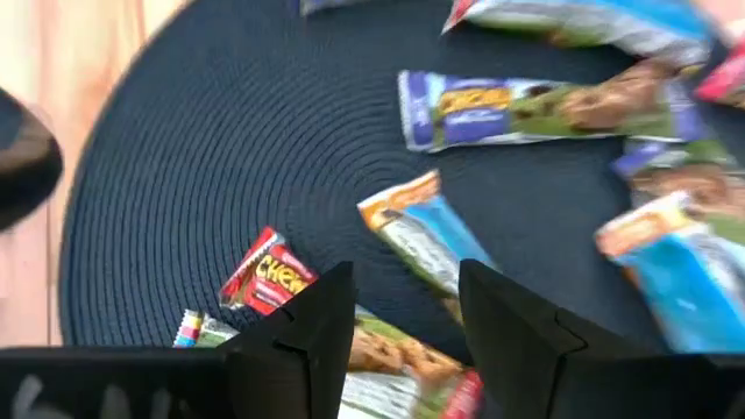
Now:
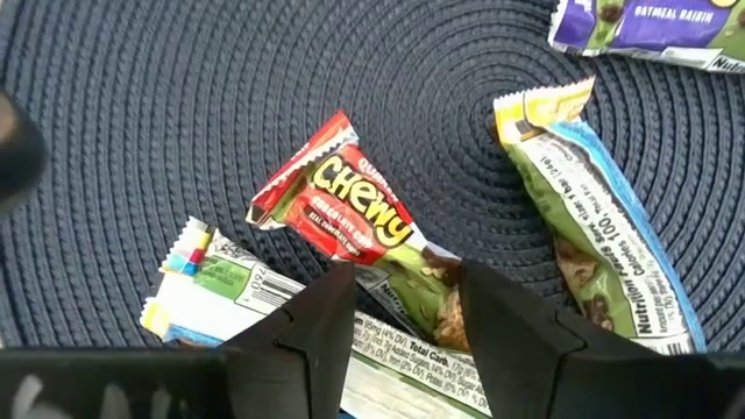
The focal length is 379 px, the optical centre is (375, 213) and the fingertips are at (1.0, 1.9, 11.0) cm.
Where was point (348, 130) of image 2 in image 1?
[276, 240]
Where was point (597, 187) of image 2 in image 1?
[435, 247]
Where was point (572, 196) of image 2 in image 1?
[419, 256]
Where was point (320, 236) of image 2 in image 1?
[265, 307]
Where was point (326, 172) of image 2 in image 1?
[262, 266]
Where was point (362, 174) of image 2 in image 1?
[285, 263]
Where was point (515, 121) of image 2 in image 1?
[381, 211]
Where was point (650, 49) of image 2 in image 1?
[473, 140]
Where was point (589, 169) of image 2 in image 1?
[428, 236]
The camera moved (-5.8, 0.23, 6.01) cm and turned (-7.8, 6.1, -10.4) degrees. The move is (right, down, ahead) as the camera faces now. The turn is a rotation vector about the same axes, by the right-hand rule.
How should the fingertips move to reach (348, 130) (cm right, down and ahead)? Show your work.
In image 1: (276, 240)
Lens distortion: small
Without the rotation = (276, 240) rotated by (7.8, -6.1, 10.4) degrees = (233, 166)
Shift in x = 233 - 348 = -115 px
Pixels from centre = 233 - 375 = -142 px
Depth = (focal length * move right - pixels from centre * move ahead) / shift = (379 * (-5.8) - (-142) * 6.01) / (-115) = (-2198.2 - (-853.42)) / (-115) = -1344.78 / (-115) = 11.7 cm
Right of the camera = (x - centre x) * depth / focal length = (348 - 375) * 11.7 / 379 = -0.8 cm
Down from the camera = (y - centre y) * depth / focal length = (130 - 213) * 11.7 / 379 = -2.6 cm
Offset = (right, down, depth) - fingertips = (-0.8, -2.6, 11.7) - (1.0, 1.9, 11.0) = (-1.8, -4.5, 0.7) cm
Between the fingers? no
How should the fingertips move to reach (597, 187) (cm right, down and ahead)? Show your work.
In image 1: (435, 247)
Lens distortion: small
Without the rotation = (435, 247) rotated by (7.8, -6.1, 10.4) degrees = (392, 202)
Shift in x = 392 - 597 = -205 px
Pixels from centre = 392 - 375 = 17 px
Depth = (focal length * move right - pixels from centre * move ahead) / shift = (379 * (-5.8) - 17 * 6.01) / (-205) = (-2198.2 - 102.17) / (-205) = -2300.37 / (-205) = 11.2 cm
Right of the camera = (x - centre x) * depth / focal length = (597 - 375) * 11.2 / 379 = 6.6 cm
Down from the camera = (y - centre y) * depth / focal length = (187 - 213) * 11.2 / 379 = -0.8 cm
Offset = (right, down, depth) - fingertips = (6.6, -0.8, 11.2) - (1.0, 1.9, 11.0) = (5.6, -2.7, 0.2) cm
Between the fingers? no
